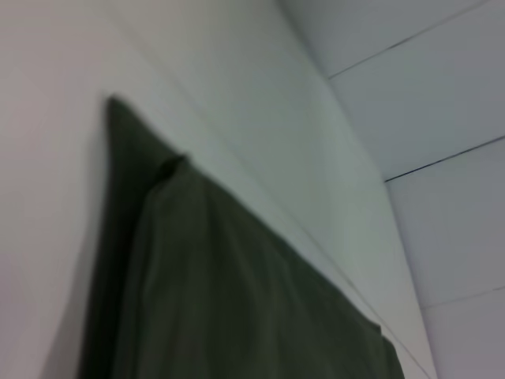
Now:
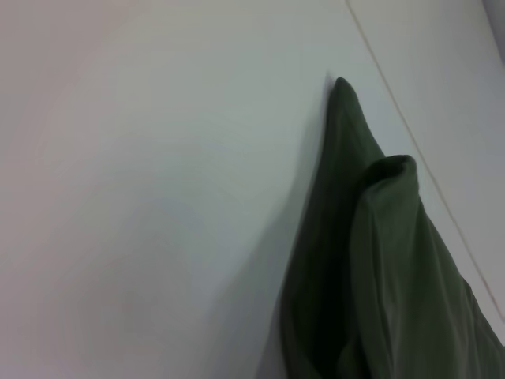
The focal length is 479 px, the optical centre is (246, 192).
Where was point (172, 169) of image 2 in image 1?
out of view
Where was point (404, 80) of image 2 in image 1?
[209, 66]
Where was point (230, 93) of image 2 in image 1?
[24, 102]
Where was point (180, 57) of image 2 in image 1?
out of view
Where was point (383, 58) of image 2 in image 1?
[185, 50]
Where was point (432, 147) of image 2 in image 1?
[245, 121]
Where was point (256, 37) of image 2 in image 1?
[44, 49]
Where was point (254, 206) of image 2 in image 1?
[64, 197]
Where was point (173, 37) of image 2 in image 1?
out of view
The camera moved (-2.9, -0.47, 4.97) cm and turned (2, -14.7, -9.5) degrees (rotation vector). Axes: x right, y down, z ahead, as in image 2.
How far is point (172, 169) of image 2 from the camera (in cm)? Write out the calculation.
Same point in image 1: out of view, so can't triangulate
Estimated depth ≈ 16.6 cm
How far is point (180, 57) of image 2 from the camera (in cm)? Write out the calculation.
Same point in image 1: out of view, so can't triangulate
Estimated depth ≈ 18.1 cm
